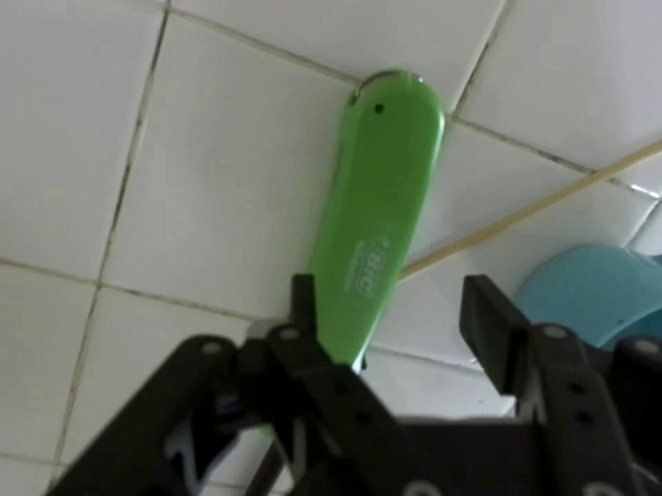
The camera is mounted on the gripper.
From this vantage point, how far off is the thin wooden stick located at [545, 200]?
Options: 114 millimetres | 230 millimetres
=> 230 millimetres
What depth would a depth sensor at the camera report for the small blue cup located at [595, 290]?
Options: 210 millimetres | 696 millimetres | 383 millimetres | 1267 millimetres
=> 210 millimetres
Let me know the depth of the spot at pixel [103, 54].
Options: 439 millimetres | 168 millimetres | 272 millimetres
=> 168 millimetres
The thin wooden stick located at [545, 200] is how far from the small blue cup located at [595, 290]?
Options: 32 millimetres | 45 millimetres
=> 45 millimetres
Which has the lower depth value, the spot at pixel [181, 98] or the spot at pixel [592, 85]?
Options: the spot at pixel [592, 85] | the spot at pixel [181, 98]
=> the spot at pixel [181, 98]
How far does the spot at pixel [367, 474] sit from the spot at pixel [181, 98]?
Options: 150 millimetres | 87 millimetres
=> 150 millimetres
